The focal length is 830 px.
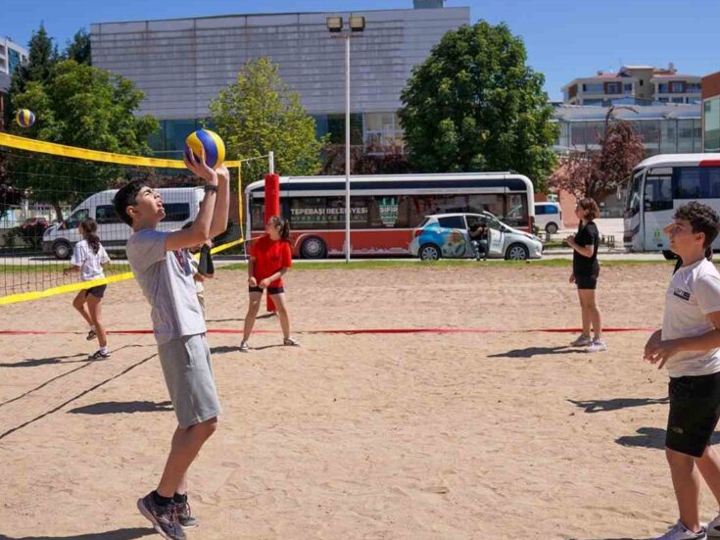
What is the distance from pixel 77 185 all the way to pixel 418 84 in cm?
1529

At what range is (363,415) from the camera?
278 inches

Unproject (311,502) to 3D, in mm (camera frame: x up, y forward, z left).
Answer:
(-1392, 4993, 293)

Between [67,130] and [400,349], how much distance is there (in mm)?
32412

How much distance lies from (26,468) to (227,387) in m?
2.58

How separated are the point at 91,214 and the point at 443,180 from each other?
38.4 feet

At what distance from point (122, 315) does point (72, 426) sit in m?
8.00

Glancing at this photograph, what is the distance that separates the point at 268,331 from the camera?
39.0 ft

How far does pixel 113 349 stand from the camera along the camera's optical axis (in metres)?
10.7

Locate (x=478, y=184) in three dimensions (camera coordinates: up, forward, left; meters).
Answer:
(2.97, 28.56, -4.12)

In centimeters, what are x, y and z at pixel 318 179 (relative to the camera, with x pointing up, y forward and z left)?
(318, 2911, 145)

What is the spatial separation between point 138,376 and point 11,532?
4.18 meters

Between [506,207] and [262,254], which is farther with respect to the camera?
[506,207]

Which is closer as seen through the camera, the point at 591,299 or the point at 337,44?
the point at 591,299

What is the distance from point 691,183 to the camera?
25.9 metres

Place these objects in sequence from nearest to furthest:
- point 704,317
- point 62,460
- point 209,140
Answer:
1. point 704,317
2. point 209,140
3. point 62,460

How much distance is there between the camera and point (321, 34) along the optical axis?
5390 cm

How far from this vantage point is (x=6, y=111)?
45.3 meters

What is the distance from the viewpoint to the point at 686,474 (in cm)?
404

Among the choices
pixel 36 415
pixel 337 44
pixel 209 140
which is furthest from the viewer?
pixel 337 44

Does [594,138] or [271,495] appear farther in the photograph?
[594,138]

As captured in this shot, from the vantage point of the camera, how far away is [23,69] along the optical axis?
49819mm

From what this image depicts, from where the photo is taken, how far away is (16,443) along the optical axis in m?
6.37
